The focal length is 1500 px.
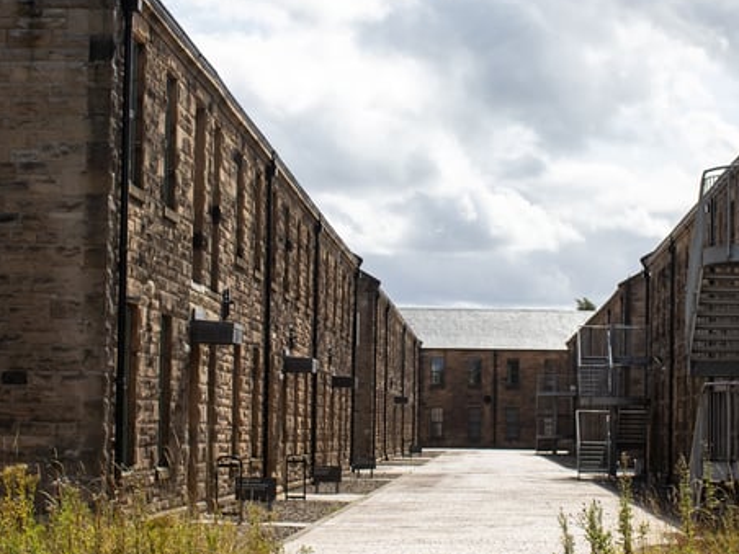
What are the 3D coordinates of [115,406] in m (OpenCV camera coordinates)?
(-2.76, 1.40, 16.57)

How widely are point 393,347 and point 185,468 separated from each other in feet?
128

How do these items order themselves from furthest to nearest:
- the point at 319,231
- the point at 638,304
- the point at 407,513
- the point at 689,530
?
the point at 638,304, the point at 319,231, the point at 407,513, the point at 689,530

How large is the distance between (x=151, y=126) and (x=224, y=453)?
699 cm

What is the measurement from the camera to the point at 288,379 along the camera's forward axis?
103 ft

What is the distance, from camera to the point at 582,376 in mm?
40517

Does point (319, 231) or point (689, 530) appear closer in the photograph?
point (689, 530)

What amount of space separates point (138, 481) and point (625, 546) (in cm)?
762

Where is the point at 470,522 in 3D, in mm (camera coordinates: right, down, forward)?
(1459, 3553, 21779)

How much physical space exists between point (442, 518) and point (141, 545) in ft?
40.7

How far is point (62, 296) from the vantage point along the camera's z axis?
1616cm

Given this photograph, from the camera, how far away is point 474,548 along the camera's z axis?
1719 cm

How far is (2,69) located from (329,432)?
23673 millimetres

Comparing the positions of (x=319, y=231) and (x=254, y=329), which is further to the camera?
(x=319, y=231)

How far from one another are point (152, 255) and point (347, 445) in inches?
1024

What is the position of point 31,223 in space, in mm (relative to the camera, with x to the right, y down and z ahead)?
(-3602, -579, 16312)

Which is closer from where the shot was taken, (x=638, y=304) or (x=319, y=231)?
(x=319, y=231)

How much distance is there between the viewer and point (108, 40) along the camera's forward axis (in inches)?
647

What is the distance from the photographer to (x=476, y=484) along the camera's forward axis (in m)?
34.9

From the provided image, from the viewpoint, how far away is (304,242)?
35079mm

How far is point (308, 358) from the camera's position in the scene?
1242 inches

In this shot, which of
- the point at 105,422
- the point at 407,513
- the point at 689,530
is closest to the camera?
the point at 689,530

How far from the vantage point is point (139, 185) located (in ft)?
58.8
